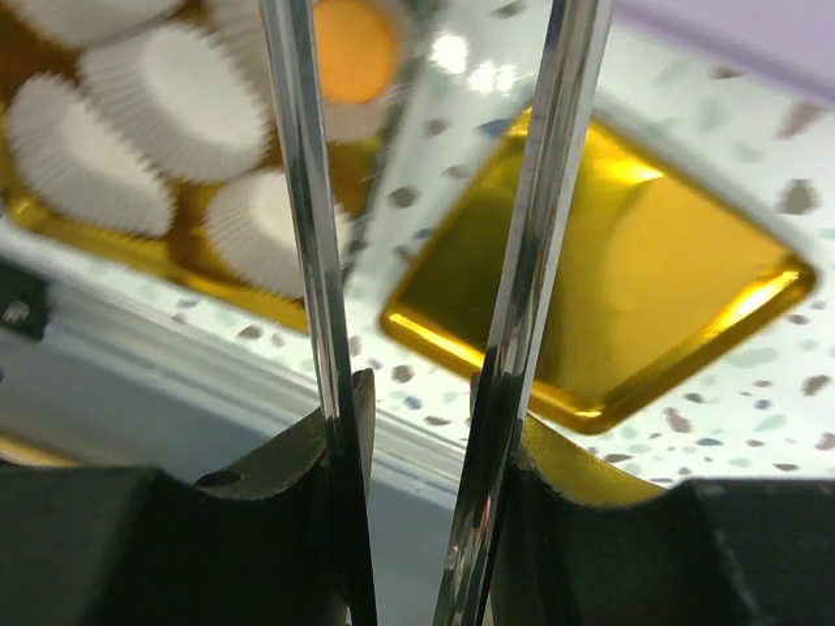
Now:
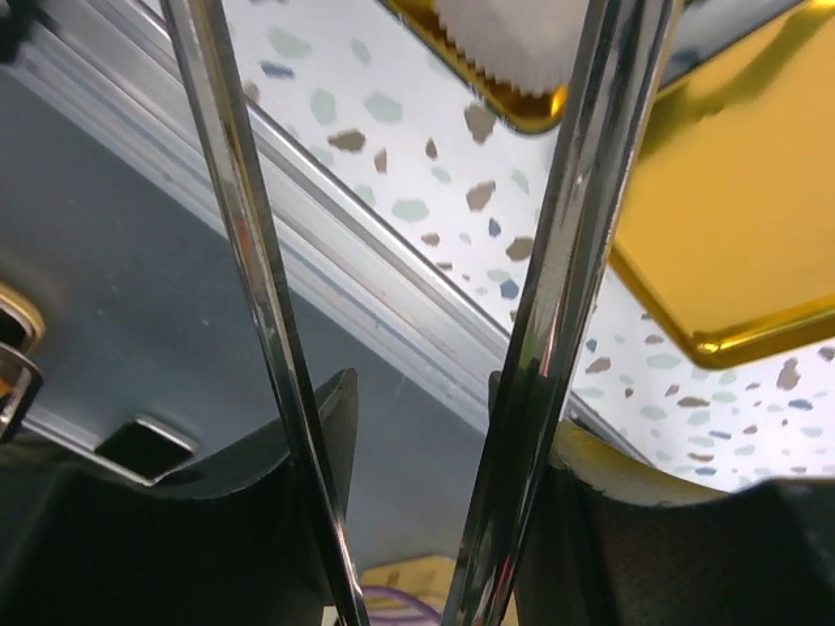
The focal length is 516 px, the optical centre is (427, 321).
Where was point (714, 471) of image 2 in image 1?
hidden
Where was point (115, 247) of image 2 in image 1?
[142, 429]
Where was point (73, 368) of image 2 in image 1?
hidden
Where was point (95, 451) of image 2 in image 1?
hidden
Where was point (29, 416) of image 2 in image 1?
hidden
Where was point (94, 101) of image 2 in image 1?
[94, 346]
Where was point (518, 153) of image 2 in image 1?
[359, 315]
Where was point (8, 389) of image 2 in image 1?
hidden
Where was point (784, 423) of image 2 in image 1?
[709, 460]
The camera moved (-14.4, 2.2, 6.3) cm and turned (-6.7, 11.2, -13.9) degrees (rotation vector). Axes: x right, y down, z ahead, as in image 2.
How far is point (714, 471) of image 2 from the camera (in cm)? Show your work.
In image 1: hidden, so can't triangulate
Depth ≈ 41.3 cm
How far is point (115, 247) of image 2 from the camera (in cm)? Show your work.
In image 1: (142, 429)
Lens distortion: small
Without the rotation = (142, 429) rotated by (6.7, -11.2, 13.9) degrees = (-16, 285)
Shift in x = -16 − 115 = -131 px
Pixels from centre = -16 − 427 = -443 px
Depth = (focal length × move right − pixels from centre × move ahead) ÷ shift = (516 × (-14.4) − (-443) × 6.3) ÷ (-131) = (-7430.4 − (-2790.9)) ÷ (-131) = -4639.5 ÷ (-131) = 35.4 cm
